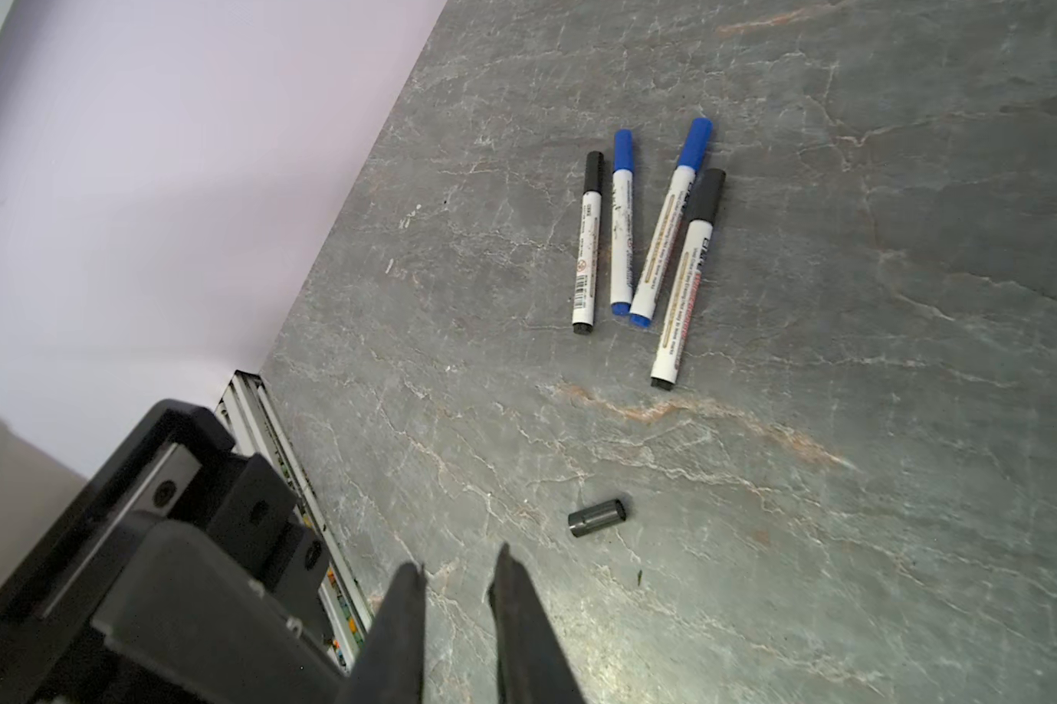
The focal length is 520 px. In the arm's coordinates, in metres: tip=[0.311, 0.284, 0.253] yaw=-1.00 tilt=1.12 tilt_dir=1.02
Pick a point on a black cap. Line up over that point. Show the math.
Black cap: at (595, 155)
Spot straight below the gripper: (781, 581)
Gap right in the picture: about -0.053 m
Gap up in the picture: about 0.279 m
Picture right, in the arm's axes = (cos(yaw), sin(yaw)) = (cos(-1.00), sin(-1.00)) = (0.540, -0.841)
Picture up, in the arm's axes = (-sin(yaw), cos(yaw)) = (0.841, 0.540)
Move = gap right * picture right + gap up * picture up = -0.053 * (0.540, -0.841) + 0.279 * (0.841, 0.540) = (0.206, 0.195) m
Goal = tip + move = (0.311, 0.284) + (0.206, 0.195) = (0.517, 0.479) m
Length of the move = sqrt(0.206^2 + 0.195^2) = 0.284 m
Lined up before moving (within 0.02 m)? 0.284 >= 0.02, so no
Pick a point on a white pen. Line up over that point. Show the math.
White pen: at (712, 181)
Spot straight below the gripper: (781, 581)
Gap right in the picture: about 0.021 m (measured parallel to the ground, though from here the point appears left of the landing spot)
Gap up in the picture: about 0.214 m
Picture right, in the arm's axes = (cos(yaw), sin(yaw)) = (cos(-1.00), sin(-1.00)) = (0.540, -0.841)
Picture up, in the arm's axes = (-sin(yaw), cos(yaw)) = (0.841, 0.540)
Move = gap right * picture right + gap up * picture up = 0.021 * (0.540, -0.841) + 0.214 * (0.841, 0.540) = (0.191, 0.098) m
Goal = tip + move = (0.311, 0.284) + (0.191, 0.098) = (0.502, 0.382) m
Length of the move = sqrt(0.191^2 + 0.098^2) = 0.215 m
Lined up before moving (within 0.02 m)? 0.215 >= 0.02, so no
